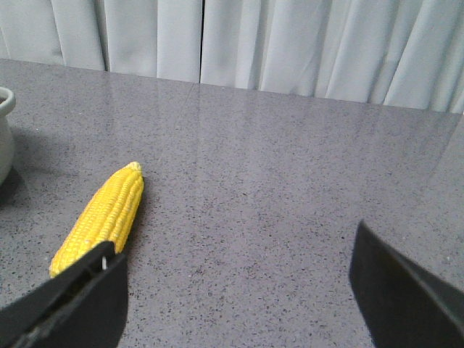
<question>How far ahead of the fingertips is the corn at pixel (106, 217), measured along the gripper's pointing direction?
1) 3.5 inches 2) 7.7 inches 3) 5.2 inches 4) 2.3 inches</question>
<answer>2) 7.7 inches</answer>
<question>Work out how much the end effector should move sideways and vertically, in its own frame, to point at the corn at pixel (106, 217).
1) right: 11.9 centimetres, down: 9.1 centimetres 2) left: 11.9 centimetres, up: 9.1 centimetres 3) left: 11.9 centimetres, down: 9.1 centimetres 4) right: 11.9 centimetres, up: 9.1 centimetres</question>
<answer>3) left: 11.9 centimetres, down: 9.1 centimetres</answer>
